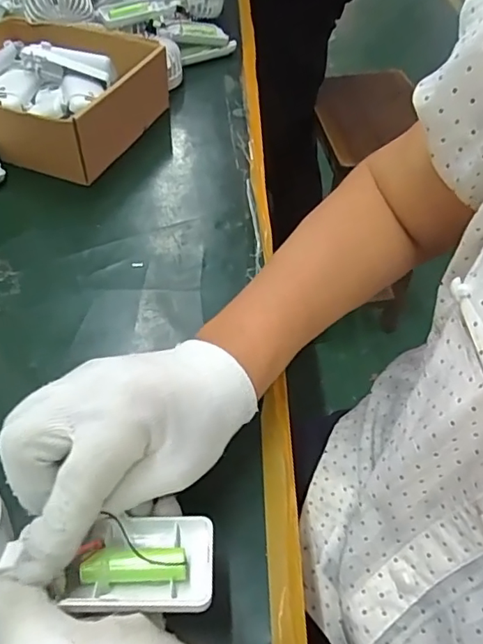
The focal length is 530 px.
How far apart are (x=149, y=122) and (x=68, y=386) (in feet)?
1.276

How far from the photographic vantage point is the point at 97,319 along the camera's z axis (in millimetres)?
391

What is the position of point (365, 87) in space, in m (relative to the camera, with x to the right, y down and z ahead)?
(0.241, -0.460, 1.034)

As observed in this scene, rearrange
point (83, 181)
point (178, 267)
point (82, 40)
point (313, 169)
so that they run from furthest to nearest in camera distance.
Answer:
point (313, 169) → point (82, 40) → point (83, 181) → point (178, 267)

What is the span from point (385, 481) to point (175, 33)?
57.0cm

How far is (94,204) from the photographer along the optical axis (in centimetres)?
47.7

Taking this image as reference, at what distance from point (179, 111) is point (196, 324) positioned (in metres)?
0.313

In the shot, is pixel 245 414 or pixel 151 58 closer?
pixel 245 414

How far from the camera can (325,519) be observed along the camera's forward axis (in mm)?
386

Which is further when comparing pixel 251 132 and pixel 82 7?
pixel 82 7

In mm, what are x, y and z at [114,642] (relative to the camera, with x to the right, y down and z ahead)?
(-47, 118, 195)

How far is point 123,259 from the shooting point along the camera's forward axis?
43.0cm

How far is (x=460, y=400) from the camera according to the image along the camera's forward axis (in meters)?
0.259

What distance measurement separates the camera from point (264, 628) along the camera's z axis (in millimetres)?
276

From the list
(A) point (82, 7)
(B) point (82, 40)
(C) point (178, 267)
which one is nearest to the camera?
(C) point (178, 267)

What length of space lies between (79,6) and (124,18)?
6.6cm

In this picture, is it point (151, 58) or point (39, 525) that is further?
point (151, 58)

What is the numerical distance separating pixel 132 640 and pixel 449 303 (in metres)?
0.248

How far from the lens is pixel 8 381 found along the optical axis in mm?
354

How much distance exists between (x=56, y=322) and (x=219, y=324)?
14.0 cm

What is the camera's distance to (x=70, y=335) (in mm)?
380

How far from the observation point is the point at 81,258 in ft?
1.403

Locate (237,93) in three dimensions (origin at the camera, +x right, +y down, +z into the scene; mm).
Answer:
(-6, -269, 612)
